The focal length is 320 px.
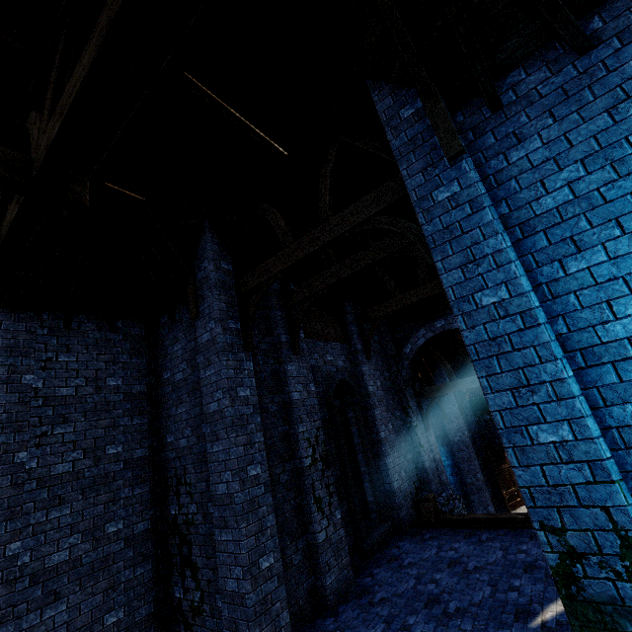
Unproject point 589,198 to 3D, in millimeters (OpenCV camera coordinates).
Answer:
(2935, -1258, 3396)

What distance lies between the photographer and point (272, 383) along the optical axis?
7.64m

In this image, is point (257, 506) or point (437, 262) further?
point (257, 506)

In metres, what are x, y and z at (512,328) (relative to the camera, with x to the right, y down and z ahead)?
(2.12, 0.13, 3.41)

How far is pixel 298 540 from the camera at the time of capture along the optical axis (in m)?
6.60

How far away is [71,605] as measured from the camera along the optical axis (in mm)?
5828

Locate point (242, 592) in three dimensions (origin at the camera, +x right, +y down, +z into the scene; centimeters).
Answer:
(-121, 457, 521)

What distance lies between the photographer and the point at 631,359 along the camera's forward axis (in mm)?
3031

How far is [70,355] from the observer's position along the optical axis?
722 cm

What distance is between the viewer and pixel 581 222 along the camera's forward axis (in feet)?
11.2

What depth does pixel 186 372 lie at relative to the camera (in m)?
7.62

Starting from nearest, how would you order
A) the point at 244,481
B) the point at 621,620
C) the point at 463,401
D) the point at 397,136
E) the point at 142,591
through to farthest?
the point at 621,620
the point at 397,136
the point at 244,481
the point at 142,591
the point at 463,401

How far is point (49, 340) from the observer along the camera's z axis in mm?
7016

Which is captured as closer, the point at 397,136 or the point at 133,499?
the point at 397,136

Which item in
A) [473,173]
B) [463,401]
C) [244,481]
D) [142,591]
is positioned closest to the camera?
[473,173]

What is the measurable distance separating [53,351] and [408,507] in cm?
1054

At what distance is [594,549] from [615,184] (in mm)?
3530

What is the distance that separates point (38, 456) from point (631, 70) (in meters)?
10.7

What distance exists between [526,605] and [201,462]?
6.34 metres

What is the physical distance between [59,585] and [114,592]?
3.43ft

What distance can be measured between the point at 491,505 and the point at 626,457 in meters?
16.8

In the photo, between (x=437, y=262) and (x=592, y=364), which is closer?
(x=592, y=364)

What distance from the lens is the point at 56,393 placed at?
6.77m
